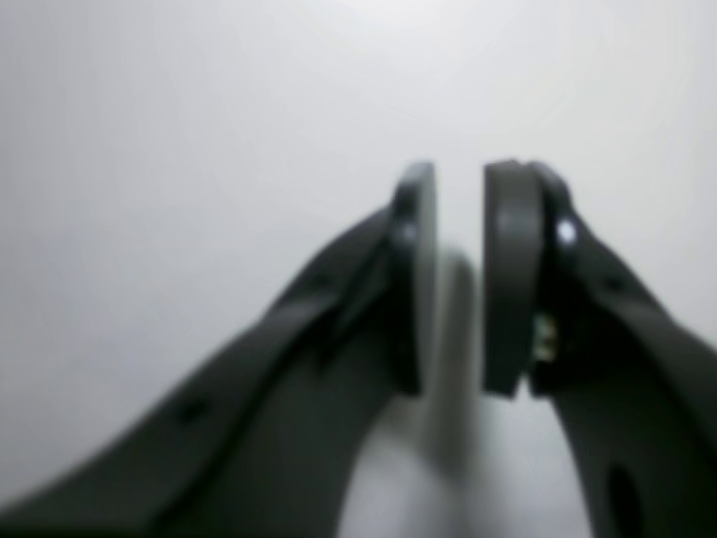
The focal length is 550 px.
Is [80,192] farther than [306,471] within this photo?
Yes

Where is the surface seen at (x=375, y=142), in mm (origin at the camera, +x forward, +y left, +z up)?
(140, -5, 32)

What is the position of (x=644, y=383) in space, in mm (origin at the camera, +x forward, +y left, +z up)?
(64, -36, -15)

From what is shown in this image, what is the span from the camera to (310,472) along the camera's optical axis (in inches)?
3.21

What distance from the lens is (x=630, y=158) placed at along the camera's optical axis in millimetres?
140

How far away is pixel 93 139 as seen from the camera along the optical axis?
138 millimetres

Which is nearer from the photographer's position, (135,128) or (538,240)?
(538,240)

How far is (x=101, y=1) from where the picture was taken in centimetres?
13.4

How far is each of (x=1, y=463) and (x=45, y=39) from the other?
0.315 ft

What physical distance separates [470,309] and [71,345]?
9.4 centimetres

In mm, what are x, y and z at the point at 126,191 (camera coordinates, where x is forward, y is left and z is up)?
(140, 52, 18)

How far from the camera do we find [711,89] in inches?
5.40

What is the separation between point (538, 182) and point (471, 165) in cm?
4.8

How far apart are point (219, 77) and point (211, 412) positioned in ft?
0.312

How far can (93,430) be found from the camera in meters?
0.146

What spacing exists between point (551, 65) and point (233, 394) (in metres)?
0.116

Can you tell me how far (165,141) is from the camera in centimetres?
13.9

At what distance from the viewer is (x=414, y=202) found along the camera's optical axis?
0.095m

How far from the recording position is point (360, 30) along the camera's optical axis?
137 mm

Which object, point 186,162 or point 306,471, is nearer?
point 306,471
